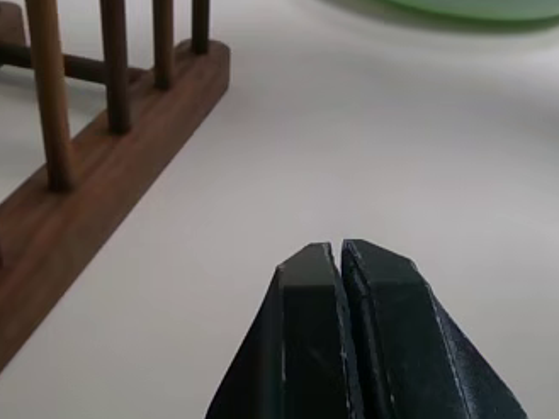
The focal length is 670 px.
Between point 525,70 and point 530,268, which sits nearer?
point 530,268

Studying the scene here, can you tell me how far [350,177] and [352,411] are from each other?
0.630 ft

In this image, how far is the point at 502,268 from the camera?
21.8 cm

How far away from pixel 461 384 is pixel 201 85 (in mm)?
217

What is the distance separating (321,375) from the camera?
68mm

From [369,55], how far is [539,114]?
8.9cm

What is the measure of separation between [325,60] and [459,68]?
2.74 inches

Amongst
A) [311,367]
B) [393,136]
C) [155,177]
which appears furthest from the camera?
[393,136]

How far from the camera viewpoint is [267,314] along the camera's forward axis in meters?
0.079

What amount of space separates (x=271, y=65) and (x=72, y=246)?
16.6cm

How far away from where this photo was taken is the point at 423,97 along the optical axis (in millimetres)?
312

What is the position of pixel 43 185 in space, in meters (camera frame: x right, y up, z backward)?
(-0.071, 0.007, -0.200)

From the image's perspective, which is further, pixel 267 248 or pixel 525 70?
pixel 525 70

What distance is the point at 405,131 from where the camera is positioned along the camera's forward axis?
0.285 meters

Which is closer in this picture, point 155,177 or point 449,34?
point 155,177

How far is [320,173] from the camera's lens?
25.3 cm

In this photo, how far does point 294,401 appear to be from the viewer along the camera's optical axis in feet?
0.212

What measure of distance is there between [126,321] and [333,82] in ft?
0.569

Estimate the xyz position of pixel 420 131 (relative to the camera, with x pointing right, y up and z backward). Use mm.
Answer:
(60, 33, -286)

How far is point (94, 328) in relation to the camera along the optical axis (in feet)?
0.600

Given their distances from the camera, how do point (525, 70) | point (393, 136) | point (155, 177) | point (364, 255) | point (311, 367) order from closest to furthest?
point (311, 367) → point (364, 255) → point (155, 177) → point (393, 136) → point (525, 70)

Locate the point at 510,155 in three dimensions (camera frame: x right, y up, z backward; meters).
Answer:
(0.095, 0.022, -0.277)

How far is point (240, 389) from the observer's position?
0.070 metres
